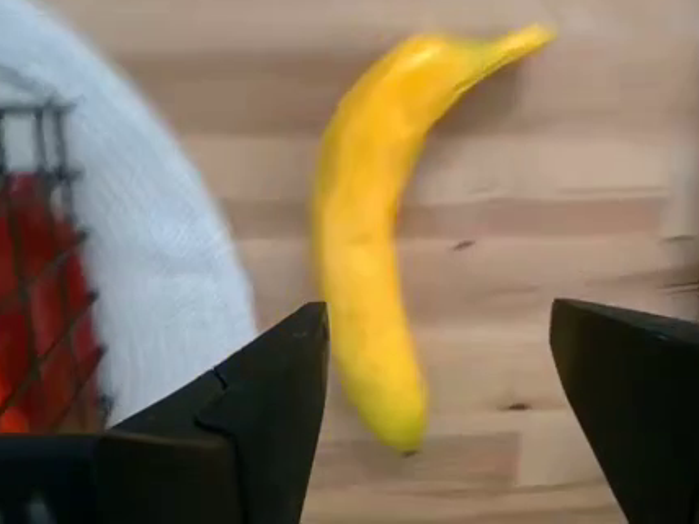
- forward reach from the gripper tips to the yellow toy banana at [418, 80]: 10cm
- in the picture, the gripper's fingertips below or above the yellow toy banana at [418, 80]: below
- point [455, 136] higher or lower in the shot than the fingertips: higher
